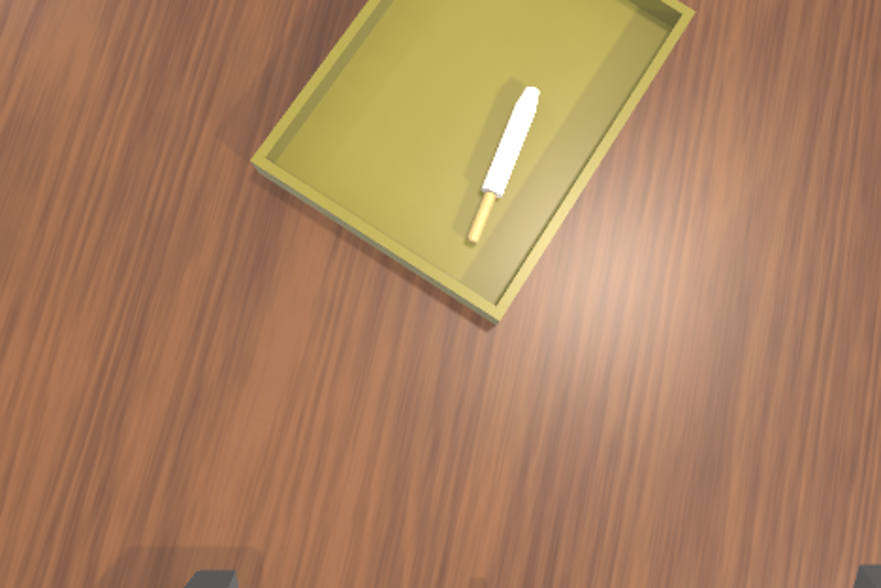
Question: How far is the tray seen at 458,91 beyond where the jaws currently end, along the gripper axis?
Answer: 19.9 cm

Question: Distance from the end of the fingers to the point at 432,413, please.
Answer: 15.9 cm

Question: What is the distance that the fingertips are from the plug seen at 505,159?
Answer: 17.9 cm

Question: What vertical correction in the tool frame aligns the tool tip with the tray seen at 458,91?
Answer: up by 1.6 cm

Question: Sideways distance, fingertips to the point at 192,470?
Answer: left by 9.6 cm

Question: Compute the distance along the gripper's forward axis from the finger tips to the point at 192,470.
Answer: 12.6 cm

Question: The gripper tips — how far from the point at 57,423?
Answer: 20.5 cm

